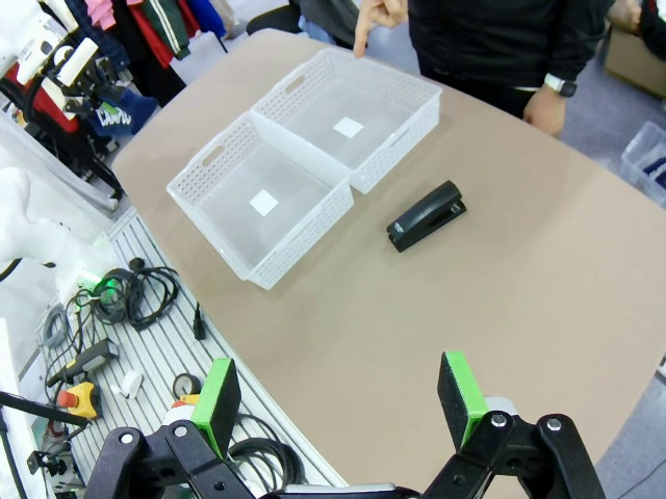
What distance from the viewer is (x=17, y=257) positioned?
0.636 metres

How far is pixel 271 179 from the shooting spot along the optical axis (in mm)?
668

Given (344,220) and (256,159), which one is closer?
(344,220)

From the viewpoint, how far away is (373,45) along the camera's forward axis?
2245 mm

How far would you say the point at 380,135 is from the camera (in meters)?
0.636

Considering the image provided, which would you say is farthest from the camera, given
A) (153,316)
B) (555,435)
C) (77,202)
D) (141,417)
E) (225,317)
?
(77,202)

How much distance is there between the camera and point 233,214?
658 millimetres

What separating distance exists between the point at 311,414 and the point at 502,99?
0.687 meters

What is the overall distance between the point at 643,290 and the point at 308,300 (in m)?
0.484

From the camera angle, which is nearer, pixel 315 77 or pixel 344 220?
pixel 344 220

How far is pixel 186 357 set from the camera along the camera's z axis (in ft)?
2.374

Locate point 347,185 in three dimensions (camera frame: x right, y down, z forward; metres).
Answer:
(0.019, -0.102, 0.535)

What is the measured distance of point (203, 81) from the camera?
3.040ft

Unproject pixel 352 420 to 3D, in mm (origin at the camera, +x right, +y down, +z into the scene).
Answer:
(24, 208, 448)

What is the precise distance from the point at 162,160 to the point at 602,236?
890 mm

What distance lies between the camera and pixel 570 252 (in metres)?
0.450

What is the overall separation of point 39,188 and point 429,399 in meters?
1.938

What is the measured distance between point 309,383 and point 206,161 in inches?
19.54

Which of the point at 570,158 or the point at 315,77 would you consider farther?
the point at 315,77

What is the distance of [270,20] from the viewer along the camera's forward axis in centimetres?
195.9

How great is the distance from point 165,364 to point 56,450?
0.430 meters

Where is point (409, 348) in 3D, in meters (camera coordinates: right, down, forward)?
(0.097, 0.118, 0.467)

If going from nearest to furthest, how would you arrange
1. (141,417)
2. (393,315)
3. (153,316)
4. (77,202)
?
(393,315) < (141,417) < (153,316) < (77,202)
